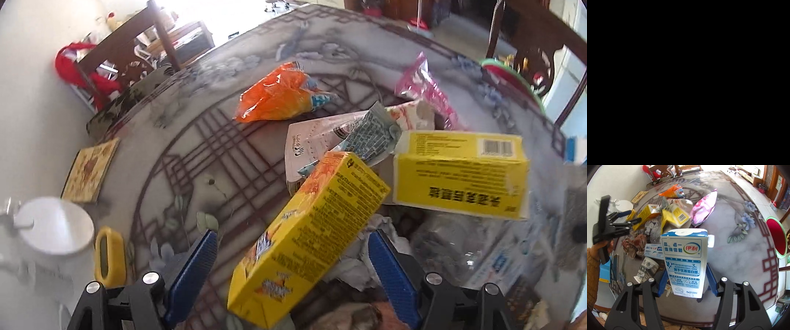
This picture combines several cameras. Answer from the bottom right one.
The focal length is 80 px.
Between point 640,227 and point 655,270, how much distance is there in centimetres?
17.8

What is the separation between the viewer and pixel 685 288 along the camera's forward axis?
0.101 m

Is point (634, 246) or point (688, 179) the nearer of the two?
point (634, 246)

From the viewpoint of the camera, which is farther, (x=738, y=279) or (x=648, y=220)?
(x=648, y=220)

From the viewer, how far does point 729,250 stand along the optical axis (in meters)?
0.188

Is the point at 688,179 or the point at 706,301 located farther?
the point at 688,179

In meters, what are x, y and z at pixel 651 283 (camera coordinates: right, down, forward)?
(-0.037, 0.040, 0.067)

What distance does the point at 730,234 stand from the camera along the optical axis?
201 mm

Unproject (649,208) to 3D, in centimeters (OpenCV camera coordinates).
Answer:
(-12.0, -11.5, 20.4)

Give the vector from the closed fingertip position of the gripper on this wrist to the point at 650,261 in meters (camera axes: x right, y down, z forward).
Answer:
(-0.102, 0.007, 0.058)

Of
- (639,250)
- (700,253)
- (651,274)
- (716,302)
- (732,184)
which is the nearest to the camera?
(700,253)

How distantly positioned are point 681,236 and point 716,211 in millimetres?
224

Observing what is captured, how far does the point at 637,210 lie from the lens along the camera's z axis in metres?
0.417

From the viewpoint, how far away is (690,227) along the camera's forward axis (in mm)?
242

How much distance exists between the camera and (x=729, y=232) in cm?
20.4

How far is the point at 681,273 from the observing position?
3.58 inches

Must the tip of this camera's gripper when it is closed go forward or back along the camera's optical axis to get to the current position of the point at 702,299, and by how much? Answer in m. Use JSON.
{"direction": "forward", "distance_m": 0.032}

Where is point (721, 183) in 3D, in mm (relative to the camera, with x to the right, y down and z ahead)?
(186, -333, 299)

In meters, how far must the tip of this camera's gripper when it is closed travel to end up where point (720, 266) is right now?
0.098

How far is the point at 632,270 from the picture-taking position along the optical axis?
0.823 feet

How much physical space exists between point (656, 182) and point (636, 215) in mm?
541

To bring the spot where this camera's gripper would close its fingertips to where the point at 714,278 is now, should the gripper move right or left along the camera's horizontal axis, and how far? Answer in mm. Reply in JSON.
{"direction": "right", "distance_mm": 28}

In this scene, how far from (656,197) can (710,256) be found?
18.21 inches

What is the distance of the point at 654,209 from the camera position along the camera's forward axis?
8.57 inches

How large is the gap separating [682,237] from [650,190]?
71.3 centimetres

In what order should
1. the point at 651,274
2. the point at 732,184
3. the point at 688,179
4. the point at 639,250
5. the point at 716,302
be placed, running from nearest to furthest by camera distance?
1. the point at 716,302
2. the point at 651,274
3. the point at 639,250
4. the point at 732,184
5. the point at 688,179

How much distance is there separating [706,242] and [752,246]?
197mm
